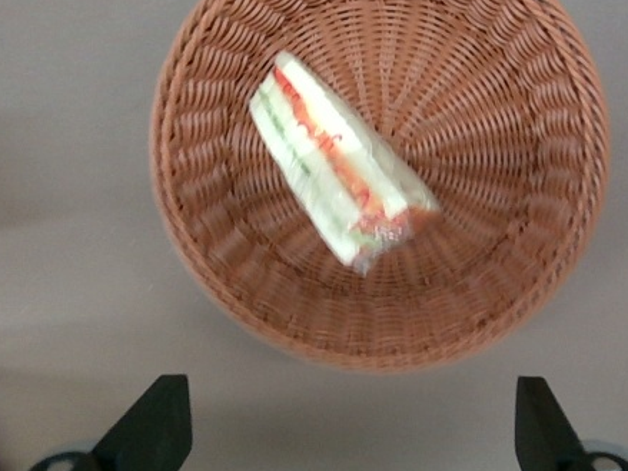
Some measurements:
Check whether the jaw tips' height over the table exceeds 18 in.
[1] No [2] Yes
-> [1]
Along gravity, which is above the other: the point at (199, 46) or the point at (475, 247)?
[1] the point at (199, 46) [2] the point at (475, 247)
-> [1]
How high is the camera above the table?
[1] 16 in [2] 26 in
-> [1]
